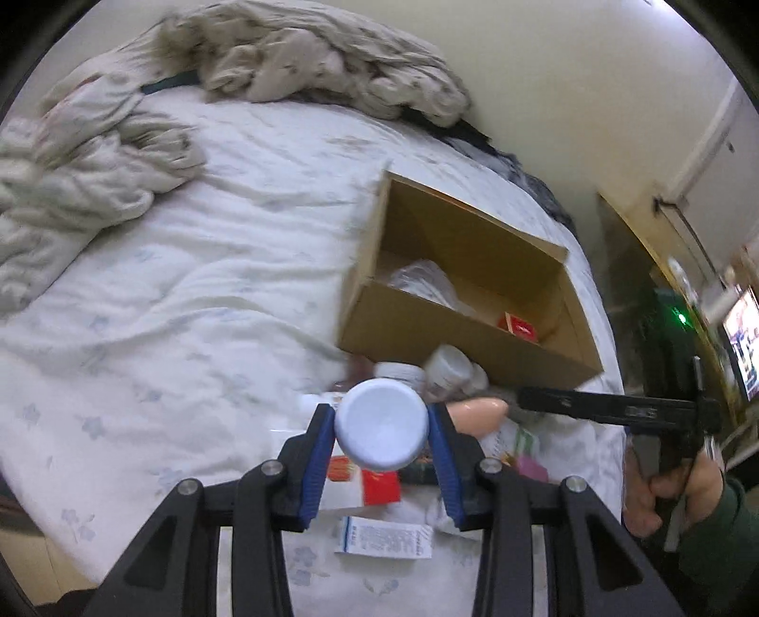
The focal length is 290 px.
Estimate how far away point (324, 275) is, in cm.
31.3
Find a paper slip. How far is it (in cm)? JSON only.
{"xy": [384, 540], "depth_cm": 15.9}
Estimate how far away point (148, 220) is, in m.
0.263
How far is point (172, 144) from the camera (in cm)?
26.7
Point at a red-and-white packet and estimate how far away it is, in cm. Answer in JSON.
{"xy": [369, 483], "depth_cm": 18.1}
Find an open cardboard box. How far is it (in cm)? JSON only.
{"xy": [455, 333], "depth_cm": 23.1}
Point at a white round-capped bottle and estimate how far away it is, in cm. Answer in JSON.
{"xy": [380, 424], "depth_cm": 10.9}
